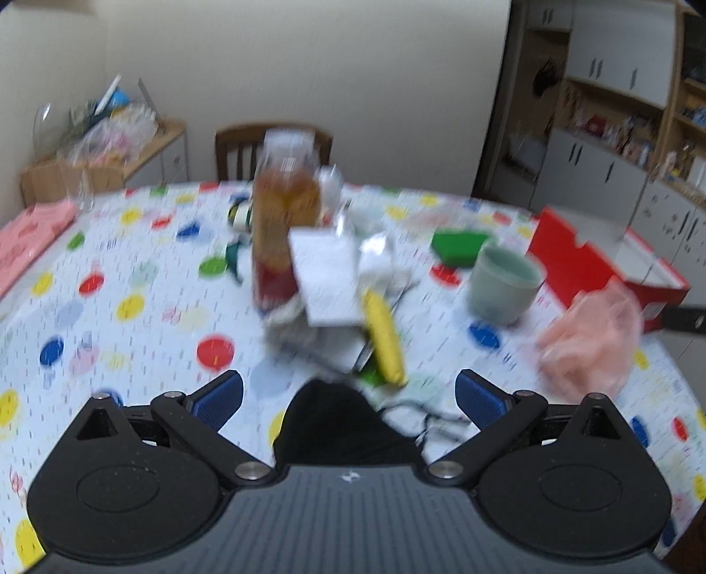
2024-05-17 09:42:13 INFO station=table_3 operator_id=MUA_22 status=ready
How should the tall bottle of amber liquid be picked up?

Grip it firmly around the middle and keep it upright as you lift.

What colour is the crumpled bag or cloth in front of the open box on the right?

Light pink or peach

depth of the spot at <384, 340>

28.3 cm

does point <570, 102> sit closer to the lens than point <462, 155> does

no

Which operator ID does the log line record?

MUA_22

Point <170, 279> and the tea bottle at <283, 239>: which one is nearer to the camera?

the tea bottle at <283, 239>

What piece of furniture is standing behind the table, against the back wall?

A wooden chair

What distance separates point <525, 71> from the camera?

224.1 cm

